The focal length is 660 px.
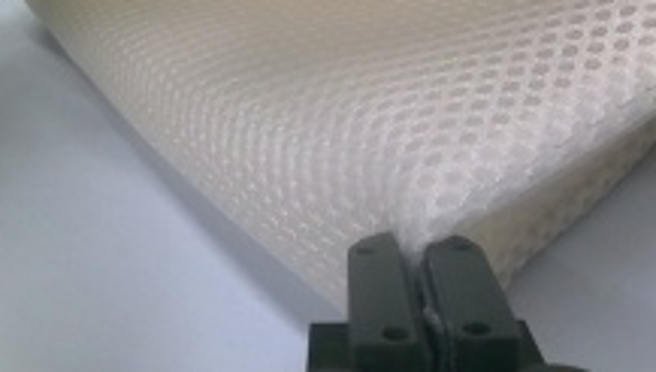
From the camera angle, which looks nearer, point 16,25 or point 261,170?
point 261,170

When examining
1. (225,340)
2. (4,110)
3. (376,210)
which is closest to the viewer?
(376,210)

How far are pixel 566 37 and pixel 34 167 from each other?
6.22 inches

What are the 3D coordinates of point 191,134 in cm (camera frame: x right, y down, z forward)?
(-3.2, -1.2, 15.8)

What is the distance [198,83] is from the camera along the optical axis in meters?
0.164

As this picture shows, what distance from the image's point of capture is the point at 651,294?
0.415 ft

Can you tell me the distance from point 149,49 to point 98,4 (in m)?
0.042

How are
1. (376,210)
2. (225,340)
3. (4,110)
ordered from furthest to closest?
(4,110) > (225,340) > (376,210)

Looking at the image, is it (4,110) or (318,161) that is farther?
(4,110)

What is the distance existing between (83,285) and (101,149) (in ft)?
0.157

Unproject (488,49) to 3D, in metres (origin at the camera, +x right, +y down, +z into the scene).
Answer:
(0.028, -0.024, 0.117)

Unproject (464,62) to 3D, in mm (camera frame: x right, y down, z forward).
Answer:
(24, -21, 116)

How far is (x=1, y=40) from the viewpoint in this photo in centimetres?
25.3

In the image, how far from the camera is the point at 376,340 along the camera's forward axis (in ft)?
0.242

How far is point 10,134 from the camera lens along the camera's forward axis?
216 mm

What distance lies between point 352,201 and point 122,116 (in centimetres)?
11.8

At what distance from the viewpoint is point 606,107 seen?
0.328 feet

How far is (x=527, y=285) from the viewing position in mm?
123

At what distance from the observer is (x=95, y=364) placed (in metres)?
0.152

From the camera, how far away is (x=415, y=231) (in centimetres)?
9.6

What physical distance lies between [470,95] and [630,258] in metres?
0.054

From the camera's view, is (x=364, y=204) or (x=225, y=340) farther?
(x=225, y=340)
